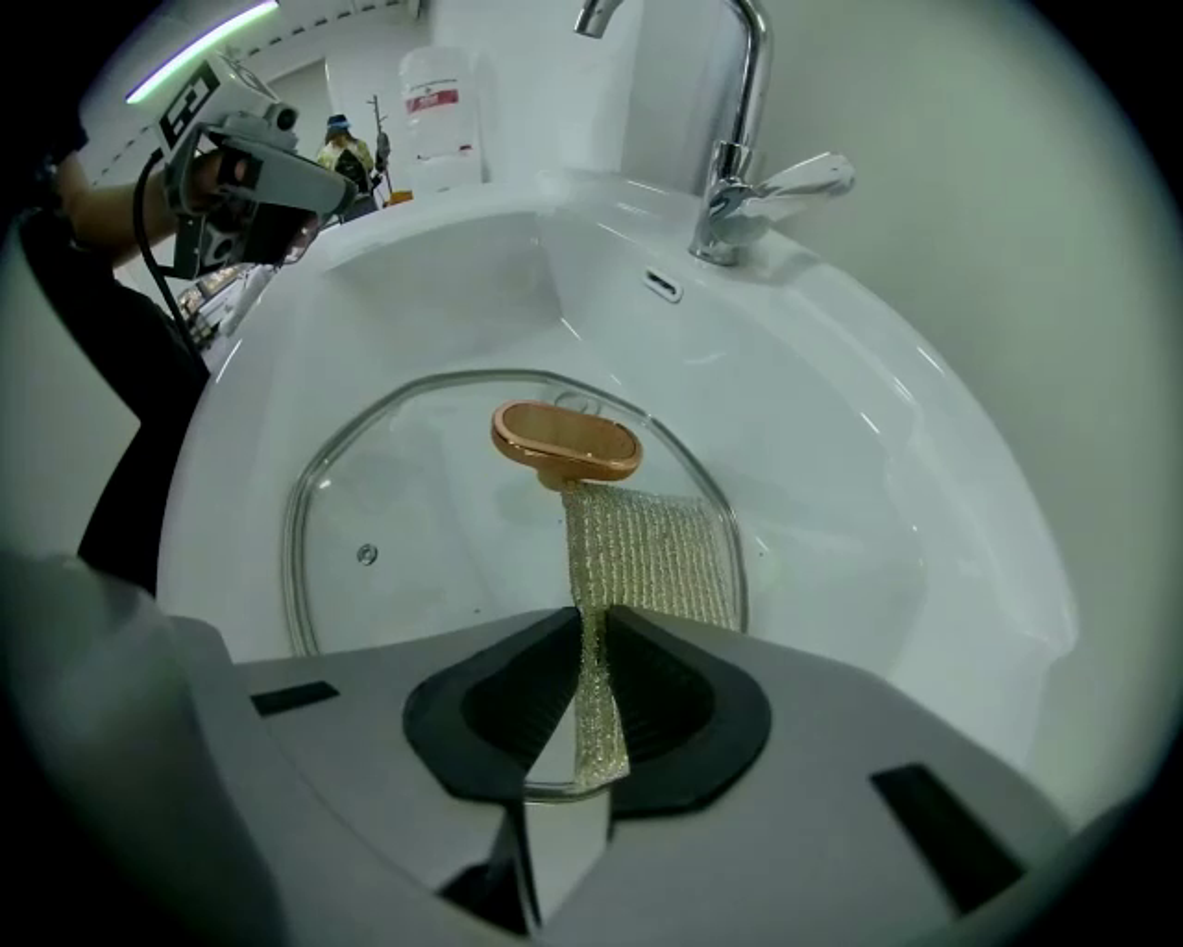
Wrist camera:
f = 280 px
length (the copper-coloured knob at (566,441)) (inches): 2.7
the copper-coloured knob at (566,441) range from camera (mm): 136
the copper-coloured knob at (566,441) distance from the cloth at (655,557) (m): 0.071
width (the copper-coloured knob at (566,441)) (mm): 41
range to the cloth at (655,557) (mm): 127
